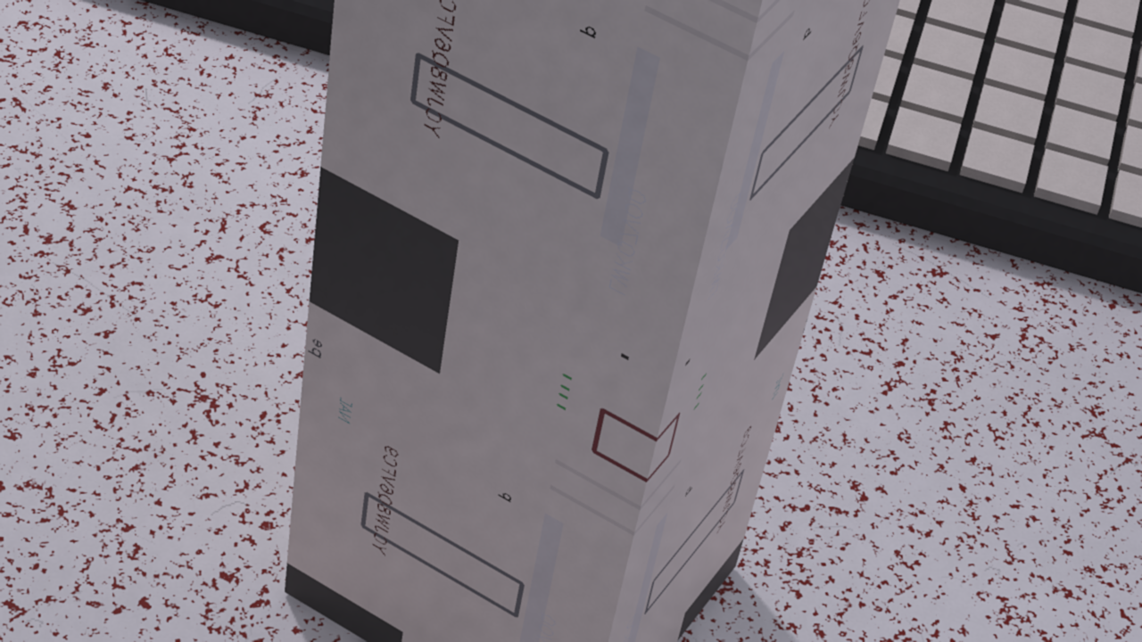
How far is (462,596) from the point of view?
0.457 metres

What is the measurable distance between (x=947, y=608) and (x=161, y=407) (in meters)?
0.175

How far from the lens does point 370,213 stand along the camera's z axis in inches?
16.12

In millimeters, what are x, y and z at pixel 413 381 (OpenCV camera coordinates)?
(-28, 11, 429)

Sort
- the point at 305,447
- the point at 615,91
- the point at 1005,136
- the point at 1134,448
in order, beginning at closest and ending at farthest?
the point at 615,91
the point at 305,447
the point at 1134,448
the point at 1005,136

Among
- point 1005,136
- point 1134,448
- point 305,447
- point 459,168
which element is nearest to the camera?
point 459,168

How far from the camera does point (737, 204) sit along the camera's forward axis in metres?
0.377

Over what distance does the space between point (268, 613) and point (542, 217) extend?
0.138 meters

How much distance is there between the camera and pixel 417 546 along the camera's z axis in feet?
1.497

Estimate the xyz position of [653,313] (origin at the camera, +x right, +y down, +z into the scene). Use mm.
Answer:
(13, -1, 386)

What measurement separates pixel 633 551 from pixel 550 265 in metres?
0.062

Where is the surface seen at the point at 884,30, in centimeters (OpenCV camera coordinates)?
(5.3, -4.9, 40.7)

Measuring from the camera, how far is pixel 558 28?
0.362m

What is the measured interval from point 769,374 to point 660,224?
8.7 cm

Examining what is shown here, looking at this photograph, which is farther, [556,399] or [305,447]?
[305,447]

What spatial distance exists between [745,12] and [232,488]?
0.209 meters

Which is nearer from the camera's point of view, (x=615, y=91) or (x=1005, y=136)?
(x=615, y=91)

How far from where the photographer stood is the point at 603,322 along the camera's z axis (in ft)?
1.290

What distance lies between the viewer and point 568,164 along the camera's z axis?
0.377 metres

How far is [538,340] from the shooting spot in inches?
15.92

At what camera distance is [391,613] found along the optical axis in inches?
18.65

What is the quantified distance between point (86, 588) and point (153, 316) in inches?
3.13

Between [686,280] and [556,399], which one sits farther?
[556,399]
